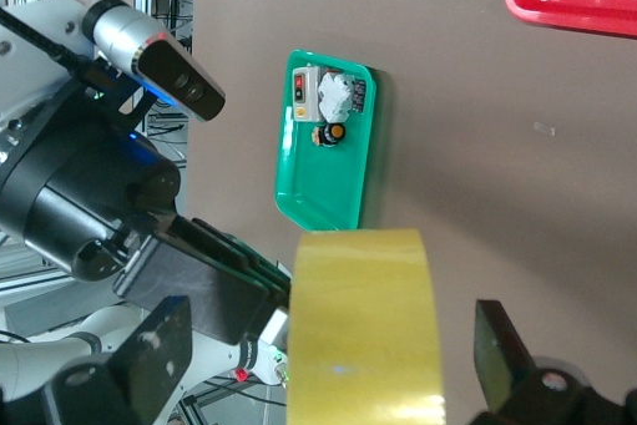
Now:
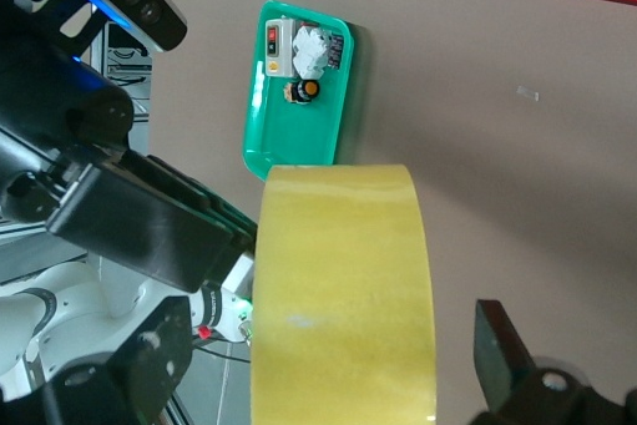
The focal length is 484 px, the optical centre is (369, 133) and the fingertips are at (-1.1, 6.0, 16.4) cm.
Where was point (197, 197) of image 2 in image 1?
[237, 257]
